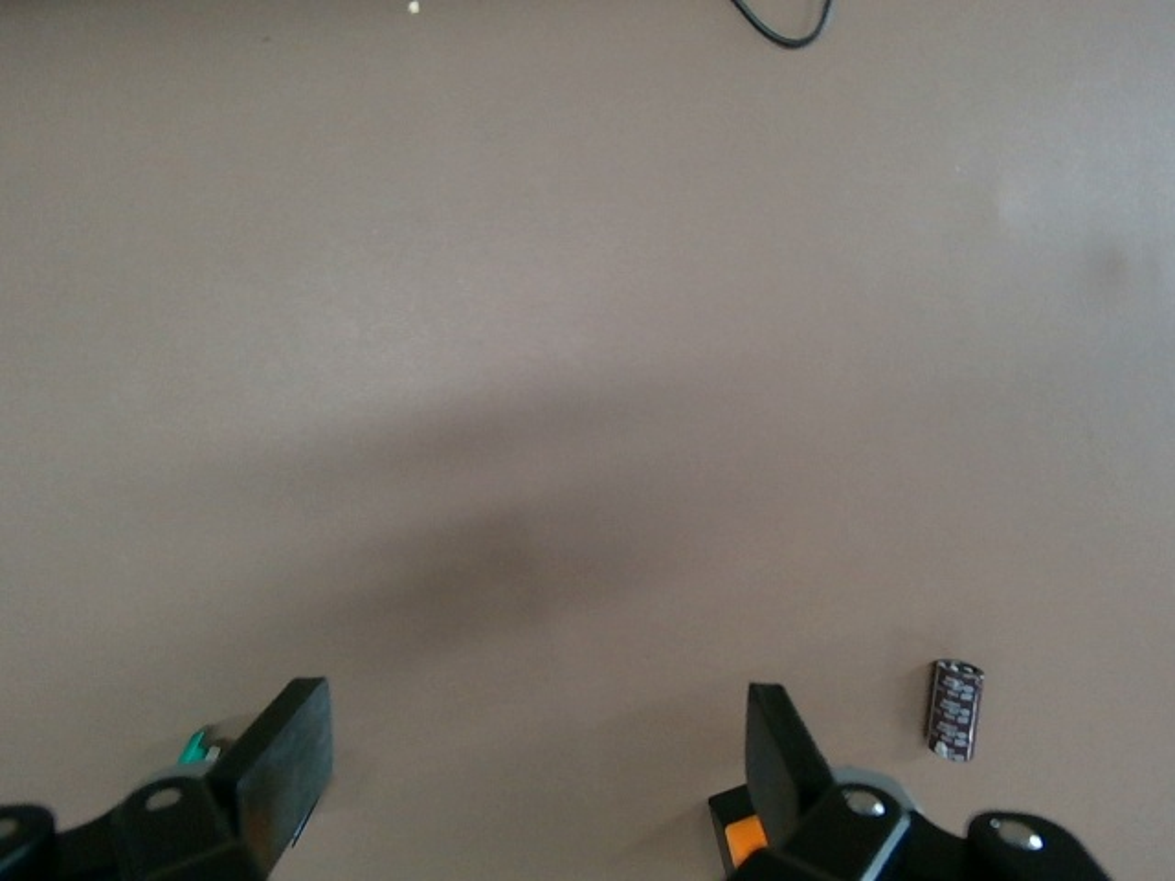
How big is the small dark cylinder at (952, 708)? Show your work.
True size ≈ 6.6 cm
Edges: (947, 758), (958, 661)
Size in pixels = √((958 − 947)² + (758 − 661)²) = 98 px
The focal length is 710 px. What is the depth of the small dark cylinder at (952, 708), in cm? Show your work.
Depth = focal length × true size / size in pixels = 710 × 6.6 / 98 = 47.8 cm
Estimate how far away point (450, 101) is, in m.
0.400
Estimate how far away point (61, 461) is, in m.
0.379
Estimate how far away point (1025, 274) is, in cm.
48.4
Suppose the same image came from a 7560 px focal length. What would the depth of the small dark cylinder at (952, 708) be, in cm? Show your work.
Depth = focal length × true size / size in pixels = 7560 × 6.6 / 98 = 509.1 cm
